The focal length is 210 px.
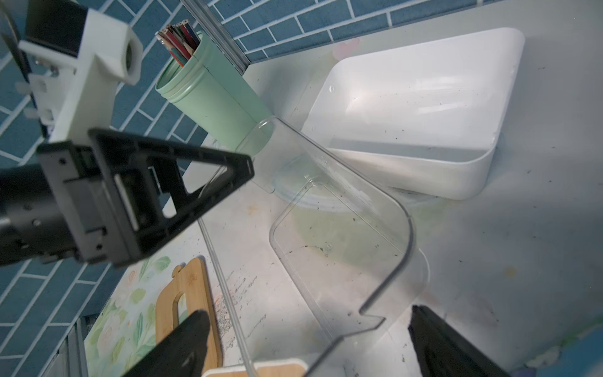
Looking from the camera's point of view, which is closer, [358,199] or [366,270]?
[366,270]

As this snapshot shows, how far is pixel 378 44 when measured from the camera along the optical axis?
13.83 inches

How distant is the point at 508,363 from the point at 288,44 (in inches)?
23.98

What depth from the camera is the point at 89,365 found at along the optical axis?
1.294 feet

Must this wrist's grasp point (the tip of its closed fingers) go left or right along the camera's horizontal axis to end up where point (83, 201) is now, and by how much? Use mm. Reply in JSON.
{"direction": "left", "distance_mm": 111}

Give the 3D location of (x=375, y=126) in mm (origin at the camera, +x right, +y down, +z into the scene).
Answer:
(94, -84, 280)

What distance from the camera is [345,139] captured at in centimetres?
29.8

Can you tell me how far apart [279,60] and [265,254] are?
441mm

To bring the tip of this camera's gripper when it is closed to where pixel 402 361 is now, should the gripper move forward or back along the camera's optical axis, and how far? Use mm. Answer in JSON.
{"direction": "forward", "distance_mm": 73}

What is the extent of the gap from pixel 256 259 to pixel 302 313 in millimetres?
98

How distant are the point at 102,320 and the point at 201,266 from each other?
308 millimetres

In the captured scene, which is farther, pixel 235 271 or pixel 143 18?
pixel 143 18

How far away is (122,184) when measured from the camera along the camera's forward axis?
108 mm

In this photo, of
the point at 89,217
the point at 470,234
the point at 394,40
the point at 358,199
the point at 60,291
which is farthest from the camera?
the point at 60,291

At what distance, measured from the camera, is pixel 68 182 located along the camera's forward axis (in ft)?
0.343

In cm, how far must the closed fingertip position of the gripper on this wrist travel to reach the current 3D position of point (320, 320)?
13.8

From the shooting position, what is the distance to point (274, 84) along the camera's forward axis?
476 mm

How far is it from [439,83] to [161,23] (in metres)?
0.590

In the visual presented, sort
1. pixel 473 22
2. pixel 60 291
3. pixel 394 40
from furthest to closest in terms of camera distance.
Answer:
pixel 60 291 > pixel 394 40 > pixel 473 22

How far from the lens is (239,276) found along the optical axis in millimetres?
295

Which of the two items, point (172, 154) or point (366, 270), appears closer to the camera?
point (172, 154)

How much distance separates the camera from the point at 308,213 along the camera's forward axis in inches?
10.97

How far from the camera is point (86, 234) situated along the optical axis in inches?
4.20

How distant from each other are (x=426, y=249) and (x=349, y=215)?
0.274 feet

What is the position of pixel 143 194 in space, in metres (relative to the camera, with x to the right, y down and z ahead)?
(-0.086, 0.000, 0.113)

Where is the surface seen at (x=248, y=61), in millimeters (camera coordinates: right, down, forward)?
(-163, -364, 616)

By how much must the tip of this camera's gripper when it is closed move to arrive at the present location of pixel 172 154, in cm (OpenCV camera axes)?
(-7.3, -7.2, 2.1)
